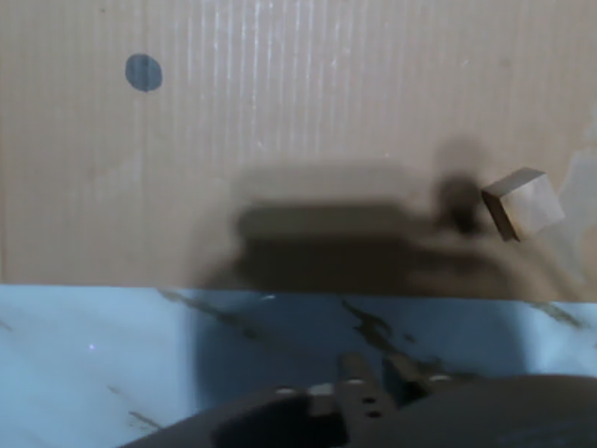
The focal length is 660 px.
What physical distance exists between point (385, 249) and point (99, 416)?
0.22 meters

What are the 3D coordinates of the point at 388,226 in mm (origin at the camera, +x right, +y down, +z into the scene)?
(56, 1, 420)

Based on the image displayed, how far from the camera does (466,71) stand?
1.326 ft

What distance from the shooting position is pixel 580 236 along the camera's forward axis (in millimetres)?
430

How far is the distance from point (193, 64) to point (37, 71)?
0.09 metres

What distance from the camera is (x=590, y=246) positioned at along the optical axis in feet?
1.42

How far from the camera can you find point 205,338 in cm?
42.9

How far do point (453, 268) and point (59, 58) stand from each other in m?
0.27

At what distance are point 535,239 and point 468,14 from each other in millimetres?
145

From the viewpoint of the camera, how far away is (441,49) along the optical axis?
40.1cm

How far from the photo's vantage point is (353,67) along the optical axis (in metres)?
0.40

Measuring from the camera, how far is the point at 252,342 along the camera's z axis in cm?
43.2

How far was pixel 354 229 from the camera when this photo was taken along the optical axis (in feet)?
1.37

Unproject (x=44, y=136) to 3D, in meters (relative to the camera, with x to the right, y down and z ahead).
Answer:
(-0.152, -0.053, 0.393)

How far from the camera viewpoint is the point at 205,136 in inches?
15.77

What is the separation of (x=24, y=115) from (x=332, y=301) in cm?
22.1

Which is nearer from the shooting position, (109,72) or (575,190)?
(109,72)

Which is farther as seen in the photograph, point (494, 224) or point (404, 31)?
point (494, 224)

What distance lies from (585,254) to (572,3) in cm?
15.3

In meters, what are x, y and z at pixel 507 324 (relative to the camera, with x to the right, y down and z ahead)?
(0.135, 0.065, 0.441)
